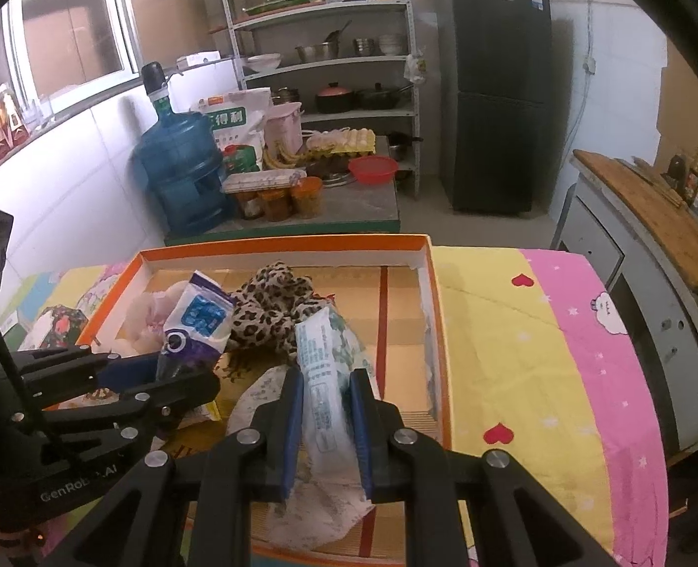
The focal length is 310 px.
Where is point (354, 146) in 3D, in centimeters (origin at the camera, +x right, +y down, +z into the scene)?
(3.1, -58.1, 119.9)

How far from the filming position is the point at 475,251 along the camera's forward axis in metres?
0.277

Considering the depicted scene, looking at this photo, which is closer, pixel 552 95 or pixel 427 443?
pixel 427 443

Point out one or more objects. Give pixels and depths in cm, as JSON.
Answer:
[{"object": "purple packet", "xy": [197, 323], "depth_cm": 15.0}]

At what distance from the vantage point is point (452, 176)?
1671 millimetres

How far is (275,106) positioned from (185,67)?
1.589ft

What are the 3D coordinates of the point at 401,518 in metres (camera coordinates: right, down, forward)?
(0.030, 0.122, 0.123)

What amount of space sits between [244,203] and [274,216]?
0.115 meters

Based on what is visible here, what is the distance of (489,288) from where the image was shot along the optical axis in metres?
0.240

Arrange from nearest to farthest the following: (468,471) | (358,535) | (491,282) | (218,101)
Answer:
1. (468,471)
2. (358,535)
3. (491,282)
4. (218,101)

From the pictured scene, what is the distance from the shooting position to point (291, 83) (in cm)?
164.8

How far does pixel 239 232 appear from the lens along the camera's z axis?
0.902 metres

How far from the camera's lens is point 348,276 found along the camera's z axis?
25.9 cm

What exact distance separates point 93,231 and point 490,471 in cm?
94.2

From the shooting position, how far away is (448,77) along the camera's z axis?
137.7cm

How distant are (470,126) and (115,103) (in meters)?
1.605

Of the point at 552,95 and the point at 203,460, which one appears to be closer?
the point at 203,460

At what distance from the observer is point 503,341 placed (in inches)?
7.87
